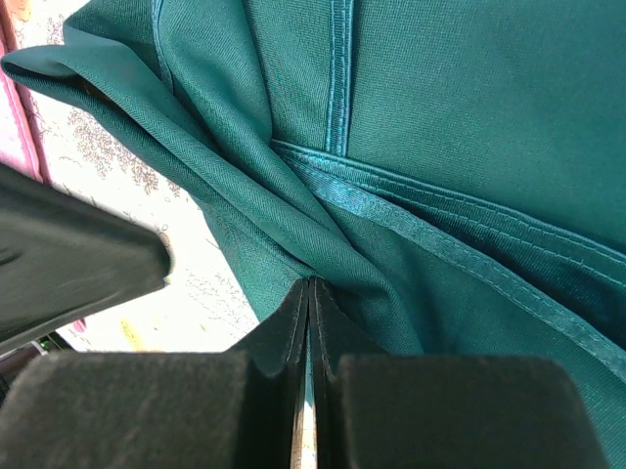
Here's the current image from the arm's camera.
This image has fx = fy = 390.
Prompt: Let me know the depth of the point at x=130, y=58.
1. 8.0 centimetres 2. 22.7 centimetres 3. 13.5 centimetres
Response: 3

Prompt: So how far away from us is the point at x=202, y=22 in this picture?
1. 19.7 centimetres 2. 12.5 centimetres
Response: 2

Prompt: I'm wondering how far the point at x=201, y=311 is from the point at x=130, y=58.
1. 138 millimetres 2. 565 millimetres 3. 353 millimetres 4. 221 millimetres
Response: 1

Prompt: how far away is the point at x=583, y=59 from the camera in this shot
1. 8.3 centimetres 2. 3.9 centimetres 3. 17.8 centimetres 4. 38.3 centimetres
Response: 1

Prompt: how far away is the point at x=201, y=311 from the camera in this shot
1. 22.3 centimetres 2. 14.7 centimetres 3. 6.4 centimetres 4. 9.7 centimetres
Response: 1

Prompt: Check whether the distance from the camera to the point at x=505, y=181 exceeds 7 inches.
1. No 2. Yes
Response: 1

